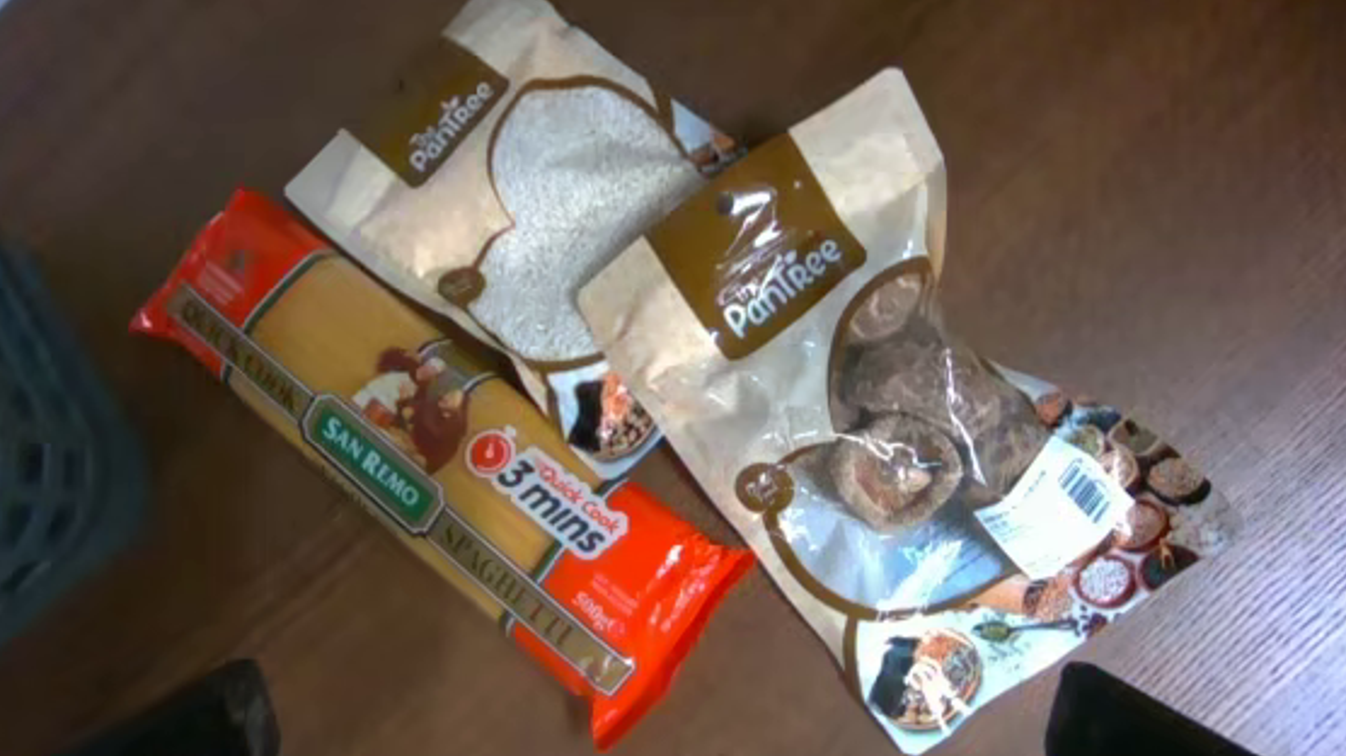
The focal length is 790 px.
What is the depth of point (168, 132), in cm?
43.1
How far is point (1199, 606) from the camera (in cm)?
30.0
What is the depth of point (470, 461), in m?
0.330
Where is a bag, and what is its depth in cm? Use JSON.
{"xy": [964, 510], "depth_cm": 30.6}
